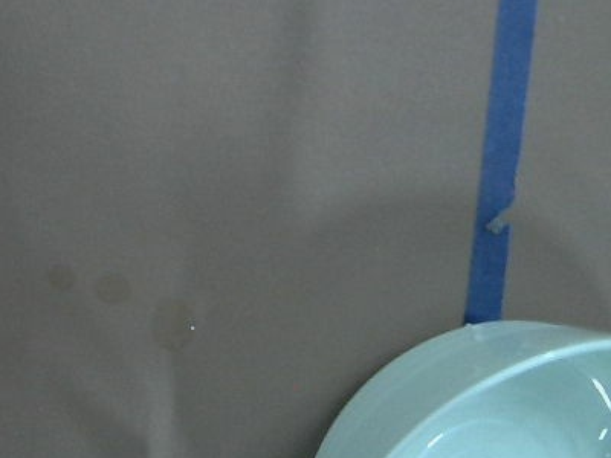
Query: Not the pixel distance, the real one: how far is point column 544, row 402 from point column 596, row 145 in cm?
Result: 7.0
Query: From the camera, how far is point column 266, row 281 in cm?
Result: 17.6
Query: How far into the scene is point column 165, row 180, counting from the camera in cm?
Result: 16.6
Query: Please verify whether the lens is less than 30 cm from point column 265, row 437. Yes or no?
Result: yes
